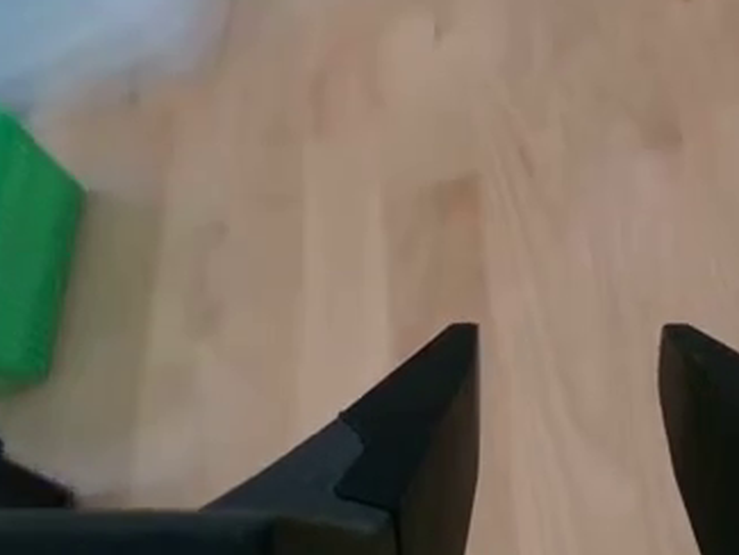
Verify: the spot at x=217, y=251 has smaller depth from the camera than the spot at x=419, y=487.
No
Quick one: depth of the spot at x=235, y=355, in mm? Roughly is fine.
368 mm from the camera.
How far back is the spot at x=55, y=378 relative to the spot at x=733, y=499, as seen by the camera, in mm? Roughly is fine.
I'd say 351 mm.
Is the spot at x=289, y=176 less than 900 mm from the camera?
Yes
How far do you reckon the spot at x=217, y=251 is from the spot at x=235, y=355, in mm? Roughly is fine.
I get 64 mm.
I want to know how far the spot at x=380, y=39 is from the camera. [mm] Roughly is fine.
Estimated at 402 mm.
